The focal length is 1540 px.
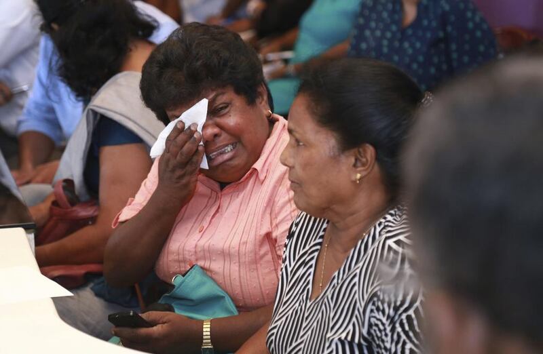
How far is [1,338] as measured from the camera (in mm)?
2848

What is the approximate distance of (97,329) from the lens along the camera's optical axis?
4328 mm

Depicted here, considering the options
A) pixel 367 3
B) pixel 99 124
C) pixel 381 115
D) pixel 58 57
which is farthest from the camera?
pixel 367 3

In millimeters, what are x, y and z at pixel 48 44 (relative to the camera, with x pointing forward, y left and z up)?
(6180, 892, 531)

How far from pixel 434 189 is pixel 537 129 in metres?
0.15

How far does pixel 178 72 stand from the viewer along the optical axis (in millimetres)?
3801

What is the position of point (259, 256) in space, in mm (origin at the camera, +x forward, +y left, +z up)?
(3734, 29, -191)

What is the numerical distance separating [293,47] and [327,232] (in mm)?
5940

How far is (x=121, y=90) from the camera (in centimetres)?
462

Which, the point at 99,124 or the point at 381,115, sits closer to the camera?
the point at 381,115

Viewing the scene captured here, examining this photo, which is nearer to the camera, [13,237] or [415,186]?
[415,186]

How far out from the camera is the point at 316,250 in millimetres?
3211

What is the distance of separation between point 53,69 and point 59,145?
3.50 feet

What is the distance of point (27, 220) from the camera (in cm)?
406

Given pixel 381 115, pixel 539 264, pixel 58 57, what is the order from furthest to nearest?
pixel 58 57
pixel 381 115
pixel 539 264

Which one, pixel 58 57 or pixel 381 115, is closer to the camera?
pixel 381 115

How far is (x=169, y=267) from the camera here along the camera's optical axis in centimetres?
406

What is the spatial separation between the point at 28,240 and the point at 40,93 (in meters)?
2.60

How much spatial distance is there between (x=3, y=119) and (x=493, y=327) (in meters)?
6.10

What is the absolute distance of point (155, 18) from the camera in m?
5.63

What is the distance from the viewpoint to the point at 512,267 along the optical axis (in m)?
1.22

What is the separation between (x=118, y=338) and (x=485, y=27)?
2.40 metres

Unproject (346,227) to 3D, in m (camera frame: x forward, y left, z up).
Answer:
(3.05, -0.15, -0.10)
